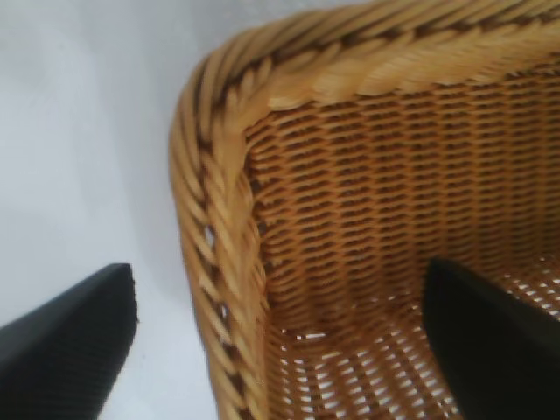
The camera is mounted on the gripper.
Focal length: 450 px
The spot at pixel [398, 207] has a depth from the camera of 24 cm.
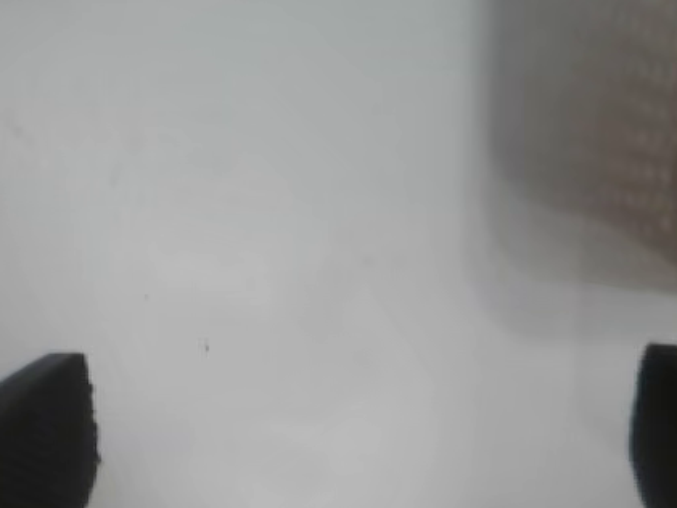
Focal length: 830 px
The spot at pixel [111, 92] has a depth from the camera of 26 cm.
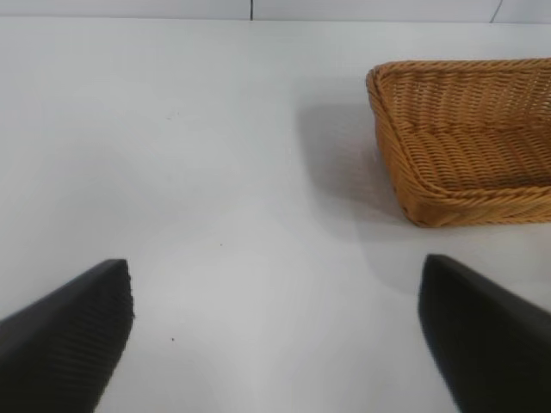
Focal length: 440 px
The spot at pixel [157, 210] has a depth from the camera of 44 cm.
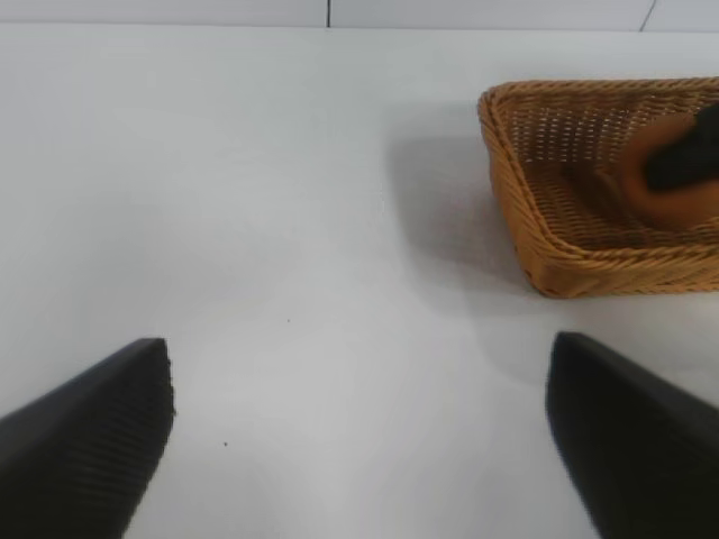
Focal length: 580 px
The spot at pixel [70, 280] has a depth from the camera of 43 cm.
